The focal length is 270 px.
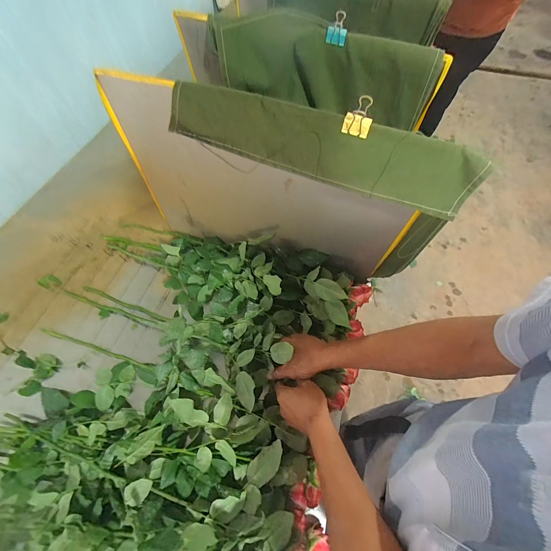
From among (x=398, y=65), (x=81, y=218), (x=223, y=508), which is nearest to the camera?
(x=223, y=508)

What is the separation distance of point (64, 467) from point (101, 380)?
13.9 cm

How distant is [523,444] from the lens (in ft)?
0.677

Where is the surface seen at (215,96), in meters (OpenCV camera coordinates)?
(-0.080, -0.240, 0.360)

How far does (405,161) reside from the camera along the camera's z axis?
1.110 ft

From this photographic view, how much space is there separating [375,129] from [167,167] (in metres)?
0.374

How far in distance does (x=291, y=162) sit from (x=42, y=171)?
0.995 metres

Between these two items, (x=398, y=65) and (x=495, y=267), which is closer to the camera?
(x=398, y=65)

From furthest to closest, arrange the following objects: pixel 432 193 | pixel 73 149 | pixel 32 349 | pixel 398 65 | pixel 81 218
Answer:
pixel 73 149
pixel 81 218
pixel 32 349
pixel 398 65
pixel 432 193

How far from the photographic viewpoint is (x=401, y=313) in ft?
4.729

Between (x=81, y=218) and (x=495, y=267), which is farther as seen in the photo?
(x=495, y=267)

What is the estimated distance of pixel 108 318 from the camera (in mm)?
612

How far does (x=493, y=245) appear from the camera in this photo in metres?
1.573

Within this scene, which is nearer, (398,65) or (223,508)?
(223,508)

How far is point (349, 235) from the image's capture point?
527 millimetres

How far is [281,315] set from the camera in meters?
0.599

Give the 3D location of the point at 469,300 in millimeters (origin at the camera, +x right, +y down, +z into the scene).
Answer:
(1022, 130, 1418)

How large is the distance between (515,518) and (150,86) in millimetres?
584

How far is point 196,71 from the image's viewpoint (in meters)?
0.619

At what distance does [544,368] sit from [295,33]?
0.571 meters

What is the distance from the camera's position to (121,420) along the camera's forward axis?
1.511ft

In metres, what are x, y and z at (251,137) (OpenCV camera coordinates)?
(-0.034, -0.195, 0.379)

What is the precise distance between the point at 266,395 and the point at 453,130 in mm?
2465
